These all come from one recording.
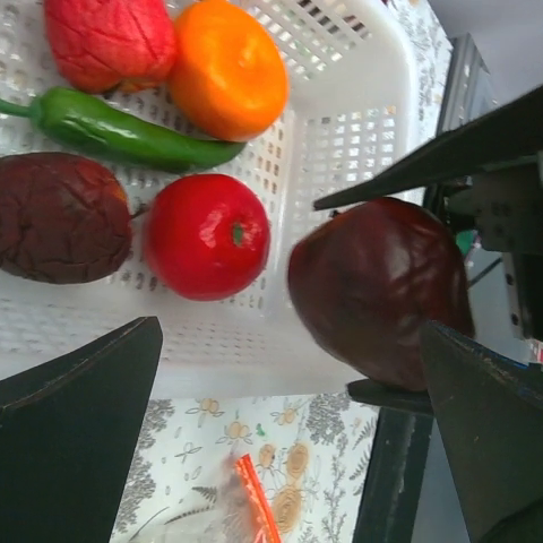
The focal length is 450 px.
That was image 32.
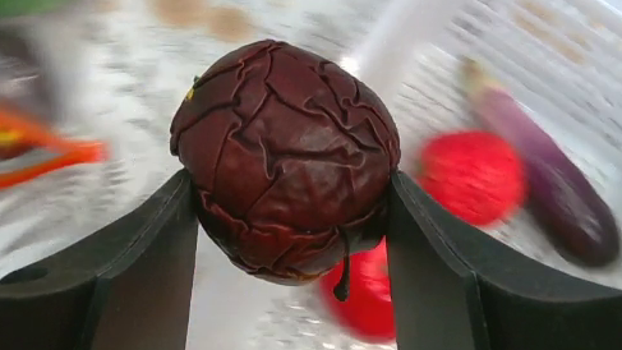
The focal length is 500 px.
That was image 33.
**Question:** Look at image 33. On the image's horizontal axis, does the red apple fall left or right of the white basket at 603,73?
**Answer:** Left

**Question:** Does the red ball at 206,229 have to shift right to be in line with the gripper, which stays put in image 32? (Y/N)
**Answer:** Y

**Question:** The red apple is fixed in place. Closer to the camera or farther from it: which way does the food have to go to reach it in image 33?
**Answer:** Farther

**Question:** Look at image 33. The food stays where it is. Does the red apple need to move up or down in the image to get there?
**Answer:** Up

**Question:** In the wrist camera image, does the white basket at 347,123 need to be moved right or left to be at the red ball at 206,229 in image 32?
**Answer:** Left

